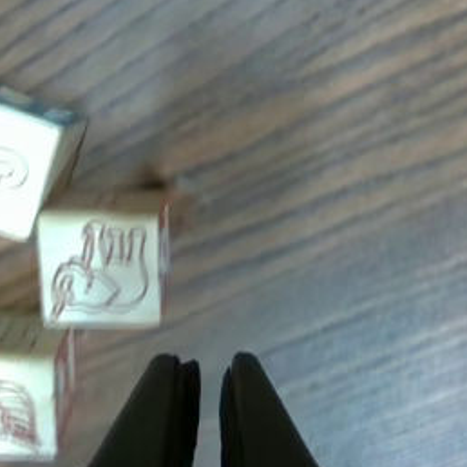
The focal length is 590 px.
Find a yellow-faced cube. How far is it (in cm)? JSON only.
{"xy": [9, 361], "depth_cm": 15.1}
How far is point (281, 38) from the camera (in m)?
0.162
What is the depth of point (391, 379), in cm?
17.9
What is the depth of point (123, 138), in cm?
17.0
